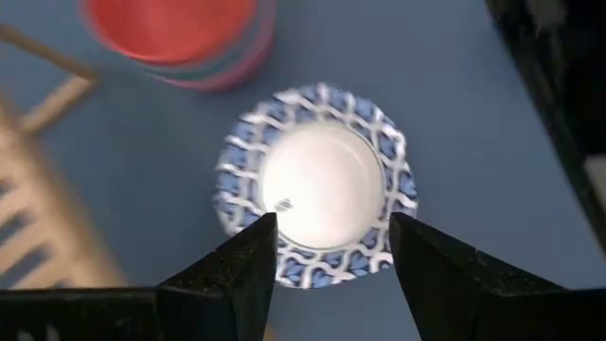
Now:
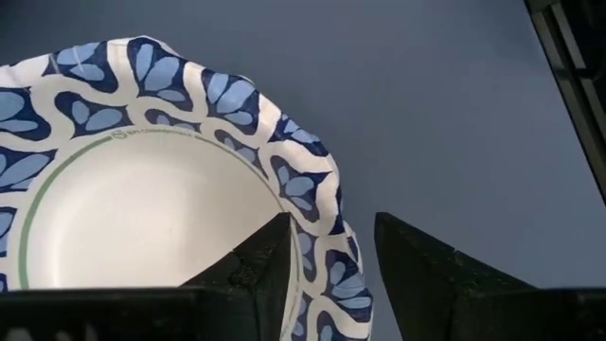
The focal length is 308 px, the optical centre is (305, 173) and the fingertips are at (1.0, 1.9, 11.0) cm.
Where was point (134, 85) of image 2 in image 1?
[325, 102]
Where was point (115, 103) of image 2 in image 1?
[311, 108]
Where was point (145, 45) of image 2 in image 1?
[331, 86]
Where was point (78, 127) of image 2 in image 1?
[297, 121]
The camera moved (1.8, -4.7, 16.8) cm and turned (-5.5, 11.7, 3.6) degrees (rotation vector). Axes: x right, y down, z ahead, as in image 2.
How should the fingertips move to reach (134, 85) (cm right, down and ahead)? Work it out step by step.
Same point in image 1: (325, 102)
Lens distortion: small
Corrected for the turn = (325, 102) rotated by (5.5, -11.7, -3.6) degrees = (256, 70)
Disparity in x = 256 − 134 = 122 px
Pixels from centre = 256 − 305 = -49 px
Depth = (focal length × move right − pixels from centre × move ahead) / disparity = (308 × 1.8 − (-49) × 16.8) / 122 = (554.4 − (-823.2)) / 122 = 1377.6 / 122 = 11.3 cm
Right of the camera = (x − centre x) × depth / focal length = (134 − 305) × 11.3 / 308 = -6.3 cm
Down from the camera = (y − centre y) × depth / focal length = (85 − 173) × 11.3 / 308 = -3.2 cm
Offset = (right, down, depth) − fingertips = (-6.3, -3.2, 11.3) − (1.0, 1.9, 11.0) = (-7.3, -5.1, 0.3) cm
Would closing now pinch that exact spot? no
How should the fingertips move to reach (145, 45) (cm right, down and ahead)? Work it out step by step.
Same point in image 1: (331, 86)
Lens distortion: small
Corrected for the turn = (331, 86) rotated by (5.5, -11.7, -3.6) degrees = (261, 53)
Disparity in x = 261 − 145 = 116 px
Pixels from centre = 261 − 305 = -44 px
Depth = (focal length × move right − pixels from centre × move ahead) / disparity = (308 × 1.8 − (-44) × 16.8) / 116 = (554.4 − (-739.2)) / 116 = 1293.6 / 116 = 11.2 cm
Right of the camera ≈ -6.0 cm
Down from the camera ≈ -4.7 cm
Offset = (right, down, depth) − fingertips = (-6.0, -4.7, 11.2) − (1.0, 1.9, 11.0) = (-7.0, -6.6, 0.2) cm
Would closing now pinch that exact spot? no
